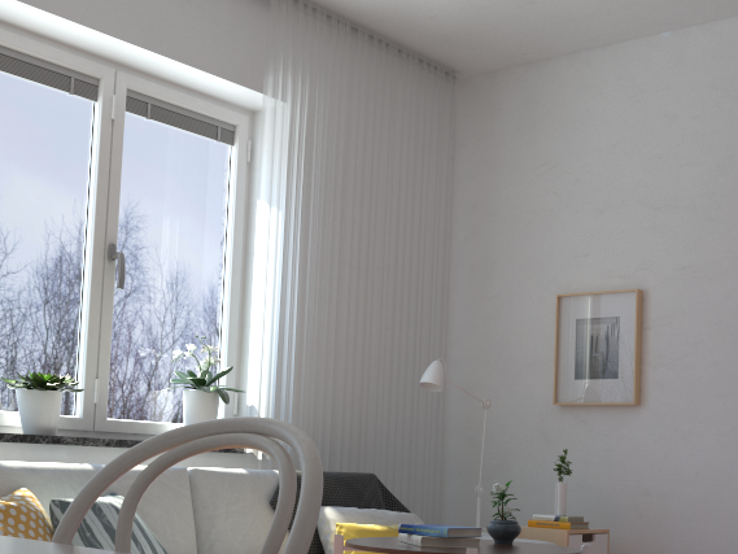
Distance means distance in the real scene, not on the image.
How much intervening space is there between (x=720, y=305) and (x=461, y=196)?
5.16 feet

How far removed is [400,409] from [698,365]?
1.41 meters

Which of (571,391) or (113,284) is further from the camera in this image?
(571,391)

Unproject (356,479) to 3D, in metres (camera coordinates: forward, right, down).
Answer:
(4.81, -0.06, 0.85)

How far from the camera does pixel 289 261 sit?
16.3ft

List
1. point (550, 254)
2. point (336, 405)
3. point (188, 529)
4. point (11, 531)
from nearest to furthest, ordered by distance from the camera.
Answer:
point (11, 531)
point (188, 529)
point (336, 405)
point (550, 254)

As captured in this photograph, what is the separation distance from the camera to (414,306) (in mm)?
5588

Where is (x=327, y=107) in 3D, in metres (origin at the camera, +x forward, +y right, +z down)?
(5.23, -0.18, -0.75)

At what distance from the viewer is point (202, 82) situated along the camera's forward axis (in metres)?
4.94

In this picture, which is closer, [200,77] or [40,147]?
[40,147]

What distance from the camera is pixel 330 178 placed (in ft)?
17.1

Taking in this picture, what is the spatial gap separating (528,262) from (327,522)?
1.85 m

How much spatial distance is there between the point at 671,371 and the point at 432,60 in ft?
6.52

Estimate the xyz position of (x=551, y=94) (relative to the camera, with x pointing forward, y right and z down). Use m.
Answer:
(5.71, 0.90, -0.89)

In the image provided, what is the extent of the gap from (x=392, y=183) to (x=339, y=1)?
2.82 feet

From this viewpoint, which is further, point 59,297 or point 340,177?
point 340,177

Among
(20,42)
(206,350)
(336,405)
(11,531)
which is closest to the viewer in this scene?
(11,531)

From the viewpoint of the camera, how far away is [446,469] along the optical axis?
18.9 ft

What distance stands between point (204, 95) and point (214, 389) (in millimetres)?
1314

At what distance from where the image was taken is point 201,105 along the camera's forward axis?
5.07 m

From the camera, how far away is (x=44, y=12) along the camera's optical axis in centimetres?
427

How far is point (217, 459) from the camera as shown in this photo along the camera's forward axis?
15.4ft

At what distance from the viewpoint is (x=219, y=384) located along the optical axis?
505 cm
